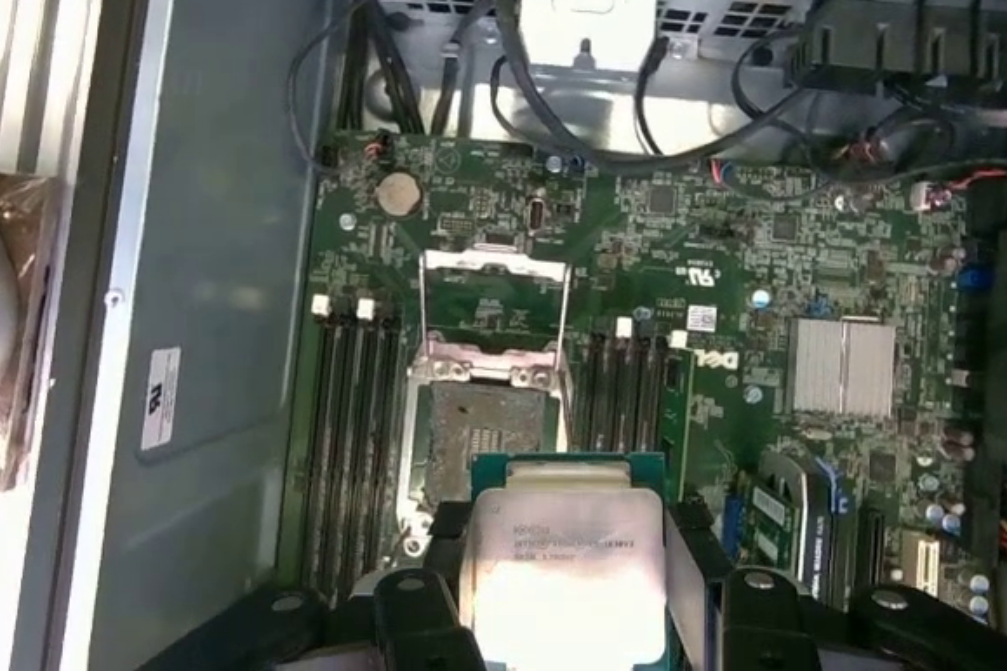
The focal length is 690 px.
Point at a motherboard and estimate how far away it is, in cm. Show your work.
Pixel: (510, 298)
Edges: (298, 365), (958, 382)
Size in the image = sqrt((958 - 298)^2 + (382 - 365)^2) = 660 px
Physical size: about 30.5 cm
Distance = focal length * physical size / size in the image = 690 * 30.5 / 660 = 31.9 cm
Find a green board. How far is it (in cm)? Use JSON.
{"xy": [715, 270], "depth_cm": 32.0}
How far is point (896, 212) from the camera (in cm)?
32.1
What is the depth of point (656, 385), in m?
0.311
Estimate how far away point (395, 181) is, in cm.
32.0
